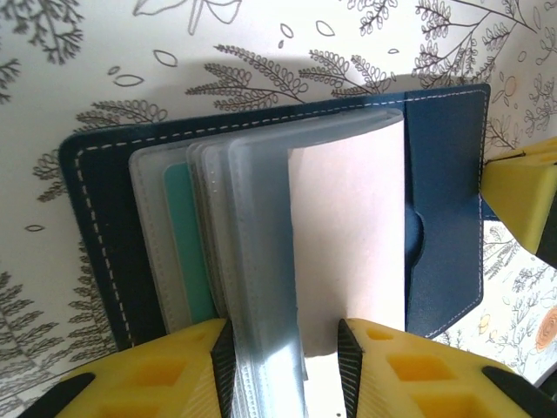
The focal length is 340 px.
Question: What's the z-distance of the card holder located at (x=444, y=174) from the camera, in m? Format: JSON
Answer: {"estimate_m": 0.131}

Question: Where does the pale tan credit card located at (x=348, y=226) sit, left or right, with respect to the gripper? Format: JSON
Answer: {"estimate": "right"}

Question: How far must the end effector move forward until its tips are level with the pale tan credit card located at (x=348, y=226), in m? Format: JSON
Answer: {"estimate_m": 0.009}

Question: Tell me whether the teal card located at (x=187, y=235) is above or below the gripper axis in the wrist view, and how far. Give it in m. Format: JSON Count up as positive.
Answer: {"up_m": 0.031}

